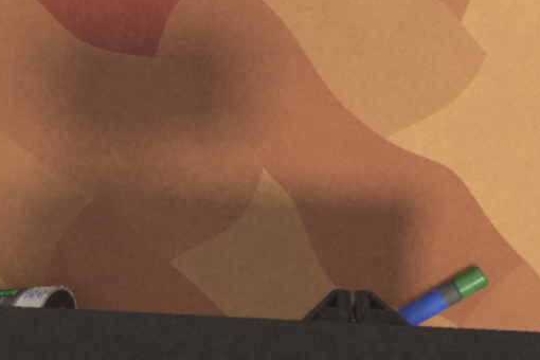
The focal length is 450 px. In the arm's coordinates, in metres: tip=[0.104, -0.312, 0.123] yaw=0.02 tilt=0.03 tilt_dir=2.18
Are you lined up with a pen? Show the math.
Pen: at (444, 297)
Going straight down, the gripper lands at: (345, 225)
Gap right in the image ≈ 0.042 m
Gap up in the image ≈ -0.026 m
Image right, in the arm's axes = (cos(yaw), sin(yaw)) = (cos(0.02), sin(0.02)) = (1.000, 0.020)
Image up, in the arm's axes = (-sin(yaw), cos(yaw)) = (-0.020, 1.000)
Move = gap right * image right + gap up * image up = 0.042 * (1.000, 0.020) + (-0.026) * (-0.020, 1.000) = (0.043, -0.025) m
Goal = tip + move = (0.104, -0.312) + (0.043, -0.025) = (0.147, -0.337) m
Length of the move = sqrt(0.043^2 + (-0.025)^2) = 0.050 m
Lined up (within 0.02 m)? 0.050 >= 0.02, so no
